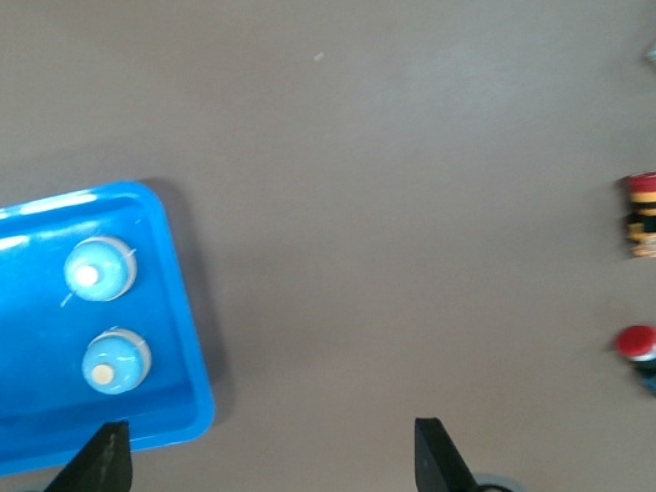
At which pixel can you see any bells, and how far away, in m? Answer: 99,269, 0.44 m
distance camera the surface at 65,26
A rough figure will do. Answer: About 0.44 m.
Quick check: how far is the surface at 530,364 from the surface at 635,366? A rough figure will do. Answer: About 0.10 m.
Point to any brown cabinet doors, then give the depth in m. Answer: I can't find the brown cabinet doors in this picture.
